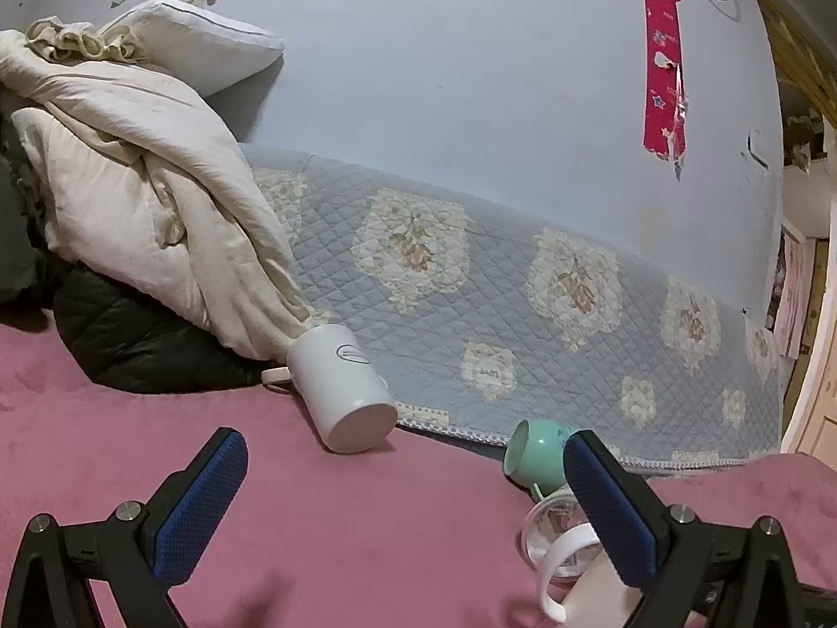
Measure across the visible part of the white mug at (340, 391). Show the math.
Real size ~ 13.0 cm
Opposite edges: (293, 343), (385, 436)
Apparent size = sqrt((385 - 293)**2 + (436 - 343)**2) = 131 px
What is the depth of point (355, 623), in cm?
14.9
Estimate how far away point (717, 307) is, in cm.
59.6
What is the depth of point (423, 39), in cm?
63.9
